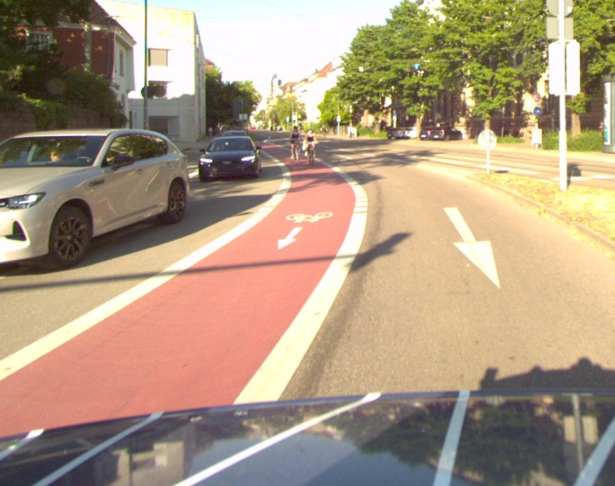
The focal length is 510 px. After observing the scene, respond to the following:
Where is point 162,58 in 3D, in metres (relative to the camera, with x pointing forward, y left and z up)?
(56.47, 14.18, 18.94)

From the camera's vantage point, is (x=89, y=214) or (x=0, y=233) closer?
(x=0, y=233)

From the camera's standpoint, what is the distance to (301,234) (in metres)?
8.87

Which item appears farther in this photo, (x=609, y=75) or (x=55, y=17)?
(x=609, y=75)

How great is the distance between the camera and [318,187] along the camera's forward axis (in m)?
15.3

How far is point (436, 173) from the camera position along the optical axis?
17464mm

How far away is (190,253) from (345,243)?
84.4 inches

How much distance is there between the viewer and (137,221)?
348 inches

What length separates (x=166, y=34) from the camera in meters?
55.7

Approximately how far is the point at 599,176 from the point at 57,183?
13.8m

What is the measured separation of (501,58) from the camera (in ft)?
123

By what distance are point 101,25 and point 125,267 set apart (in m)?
31.6

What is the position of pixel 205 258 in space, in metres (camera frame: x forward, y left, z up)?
(7.91, 1.26, -0.15)

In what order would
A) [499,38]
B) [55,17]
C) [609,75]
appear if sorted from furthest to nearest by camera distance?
1. [499,38]
2. [609,75]
3. [55,17]

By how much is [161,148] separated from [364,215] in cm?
377

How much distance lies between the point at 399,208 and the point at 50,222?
5.90 m

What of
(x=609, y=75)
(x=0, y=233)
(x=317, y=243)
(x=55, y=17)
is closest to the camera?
(x=0, y=233)

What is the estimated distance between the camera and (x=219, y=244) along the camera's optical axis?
8.86 metres

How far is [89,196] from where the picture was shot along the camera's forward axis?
765 cm

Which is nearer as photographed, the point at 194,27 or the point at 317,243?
the point at 317,243

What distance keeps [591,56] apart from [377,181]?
16.8m

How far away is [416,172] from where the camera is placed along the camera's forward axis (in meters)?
18.4

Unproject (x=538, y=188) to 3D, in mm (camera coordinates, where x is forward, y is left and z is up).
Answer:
(11312, -5412, 1127)
